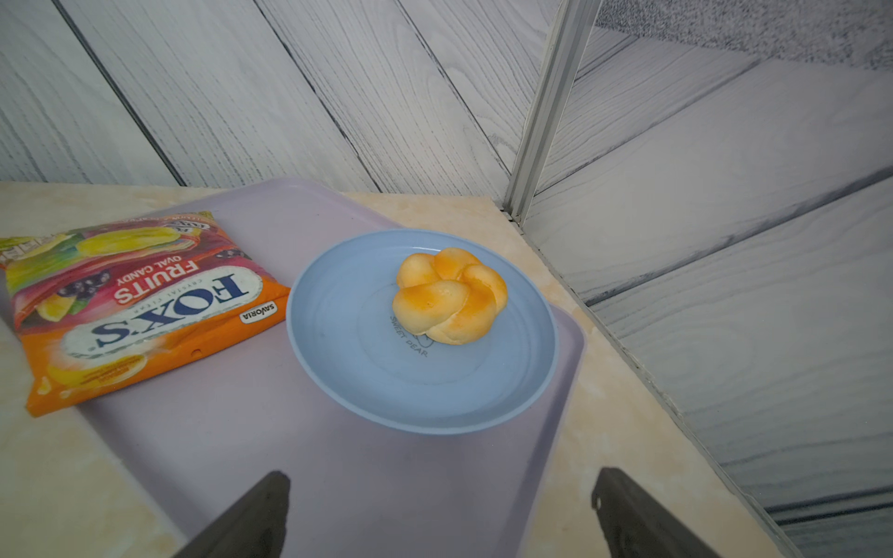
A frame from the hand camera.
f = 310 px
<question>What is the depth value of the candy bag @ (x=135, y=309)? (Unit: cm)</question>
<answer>about 17.5cm</answer>
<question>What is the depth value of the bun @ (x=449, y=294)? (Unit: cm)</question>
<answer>about 20.6cm</answer>
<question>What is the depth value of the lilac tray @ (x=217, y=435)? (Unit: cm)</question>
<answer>about 16.1cm</answer>
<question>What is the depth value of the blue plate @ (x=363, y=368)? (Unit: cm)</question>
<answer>about 19.1cm</answer>
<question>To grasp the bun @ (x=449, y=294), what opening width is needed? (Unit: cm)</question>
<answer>about 7.8cm</answer>
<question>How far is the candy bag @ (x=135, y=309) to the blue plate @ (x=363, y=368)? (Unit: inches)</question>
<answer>about 5.1in</answer>
